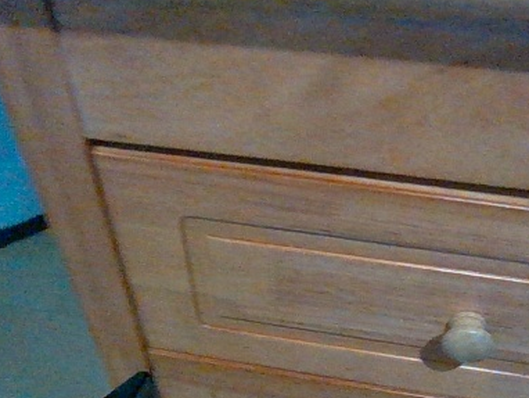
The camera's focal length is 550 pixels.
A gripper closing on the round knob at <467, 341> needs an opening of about 2.2 centimeters.
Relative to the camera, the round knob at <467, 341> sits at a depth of 26.0 centimeters.
